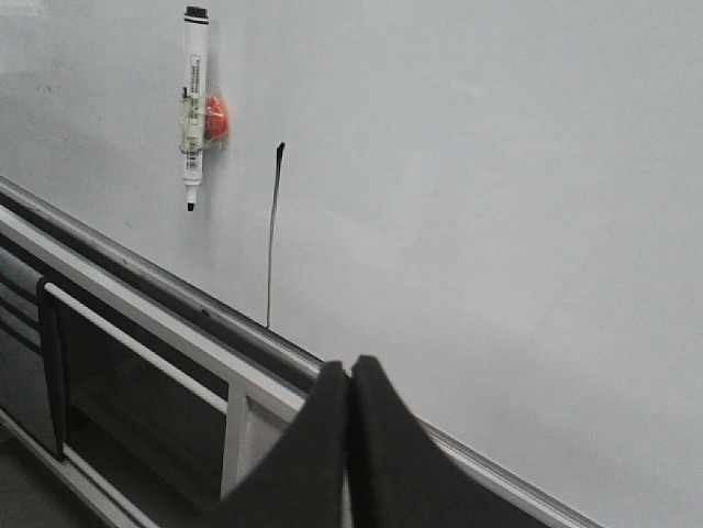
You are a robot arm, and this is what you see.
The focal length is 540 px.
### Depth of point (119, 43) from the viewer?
419 millimetres.

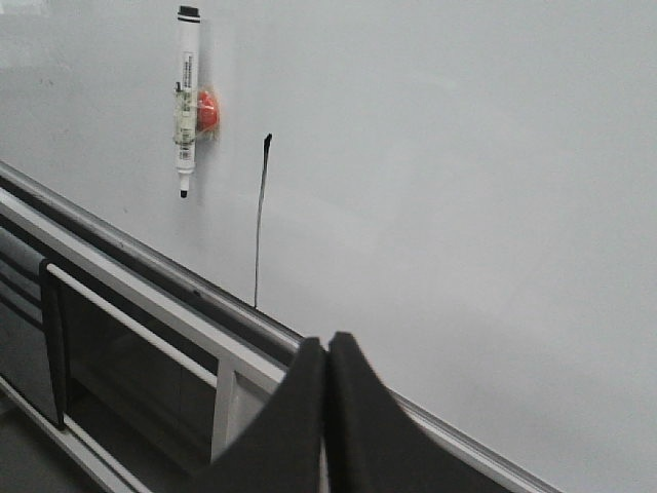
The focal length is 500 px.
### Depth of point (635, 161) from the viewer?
240 millimetres.

